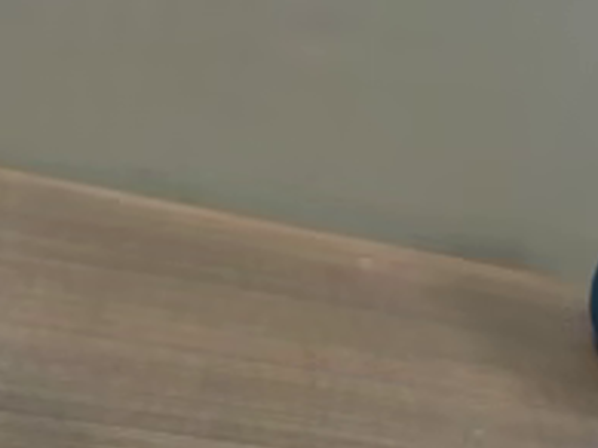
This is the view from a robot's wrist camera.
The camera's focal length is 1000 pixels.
How far back from the surface at (314,317) is the surface at (133,133) along the optical axis (cm)?

approx. 9.5cm

How far back from the surface at (210,277) is the surface at (136,188) along the optical axis (cm)?

approx. 9.6cm

how far between the surface at (314,317) and the surface at (424,320)
I need it in cm.

approx. 6.7cm

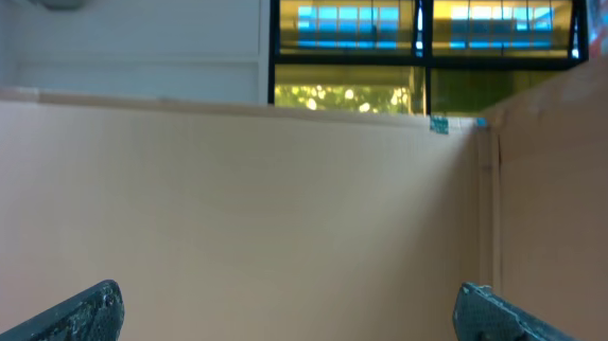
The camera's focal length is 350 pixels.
how far between the surface at (518,39) and the surface at (423,21)
I need it in cm.

approx. 72.6cm

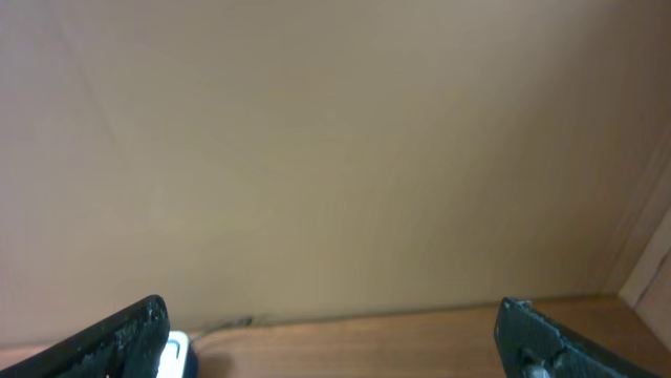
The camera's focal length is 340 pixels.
how far between the surface at (421,79) and the surface at (507,126)
I need it in cm.

approx. 13.5cm

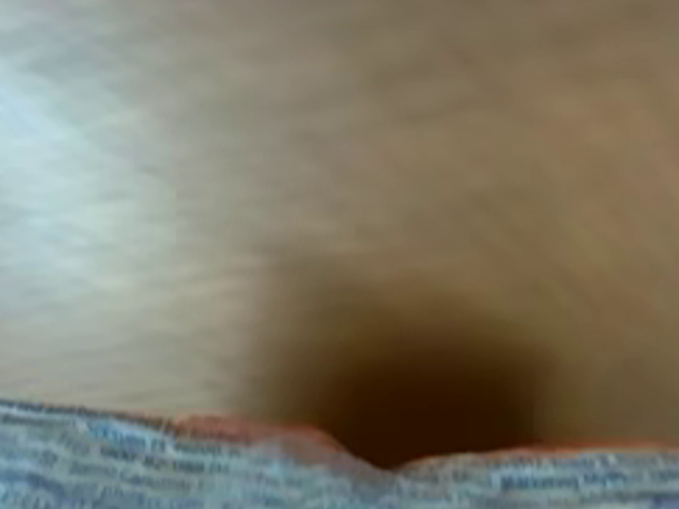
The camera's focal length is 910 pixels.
how far between the surface at (442,20) and the surface at (568,359)
I need it in cm.

approx. 4.1cm

